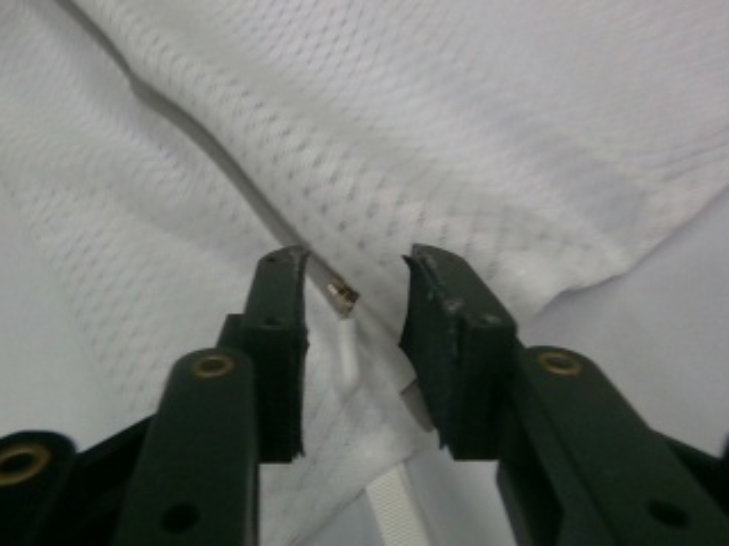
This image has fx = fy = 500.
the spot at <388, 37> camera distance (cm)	18.8
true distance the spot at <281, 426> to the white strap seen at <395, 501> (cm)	6.1
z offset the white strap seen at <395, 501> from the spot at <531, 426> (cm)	5.7
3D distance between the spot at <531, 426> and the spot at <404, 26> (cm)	16.8
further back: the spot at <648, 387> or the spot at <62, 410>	spot at <62, 410>
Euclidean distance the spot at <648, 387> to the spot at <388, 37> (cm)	14.6
